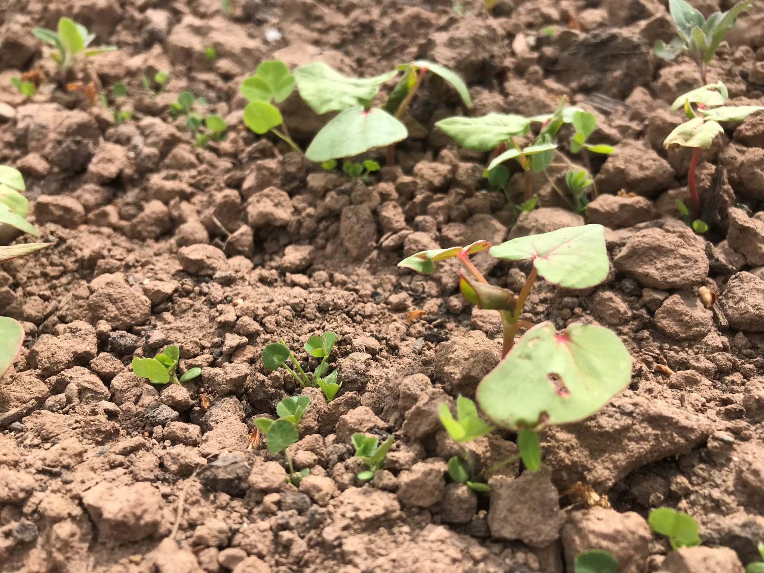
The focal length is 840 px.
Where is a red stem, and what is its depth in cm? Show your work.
Location: (693, 183)
Opposite edges: (694, 149), (694, 220)
Apparent size = 220 − 149 = 71 px
Real size ≈ 2.4 cm
Depth = focal length × real size / apparent size = 840 × 2.4 / 71 = 28.4 cm
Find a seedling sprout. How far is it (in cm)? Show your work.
Location: (286, 431)
Opposite edges: (284, 398), (287, 481)
Apparent size = √((287 − 284)² + (481 − 398)²) = 83 px
Real size ≈ 2.3 cm
Depth = focal length × real size / apparent size = 840 × 2.3 / 83 = 23.3 cm
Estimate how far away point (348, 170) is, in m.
0.315
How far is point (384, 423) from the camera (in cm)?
24.4
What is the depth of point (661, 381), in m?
0.251
